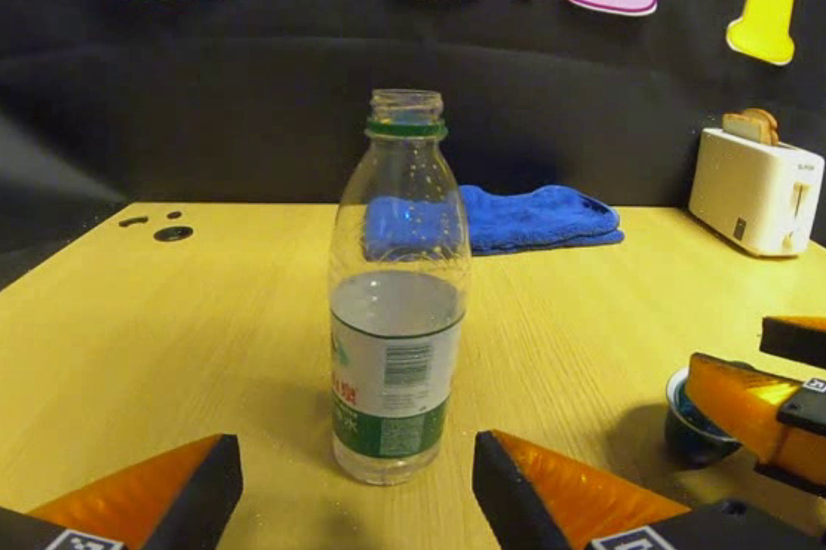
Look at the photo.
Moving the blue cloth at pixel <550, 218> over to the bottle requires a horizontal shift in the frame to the left.
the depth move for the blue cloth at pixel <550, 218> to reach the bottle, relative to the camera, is closer
